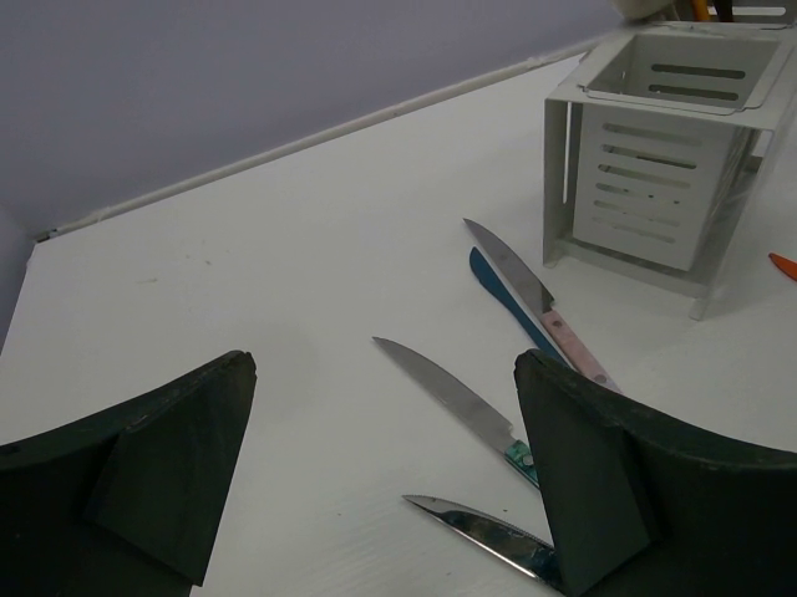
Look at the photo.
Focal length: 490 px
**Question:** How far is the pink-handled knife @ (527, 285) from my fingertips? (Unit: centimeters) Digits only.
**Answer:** 21.5

